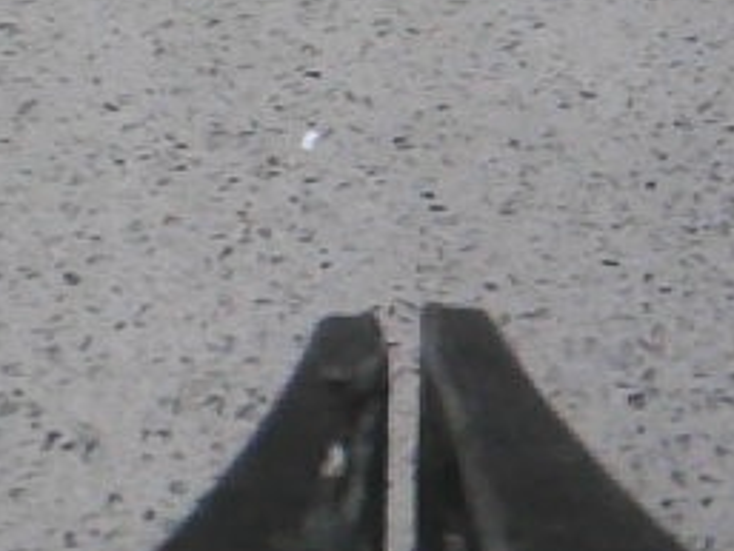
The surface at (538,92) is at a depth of 9.2 inches.
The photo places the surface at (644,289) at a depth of 7.8 inches.
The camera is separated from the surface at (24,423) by 7.1 inches.
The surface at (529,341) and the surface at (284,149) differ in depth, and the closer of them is the surface at (529,341).
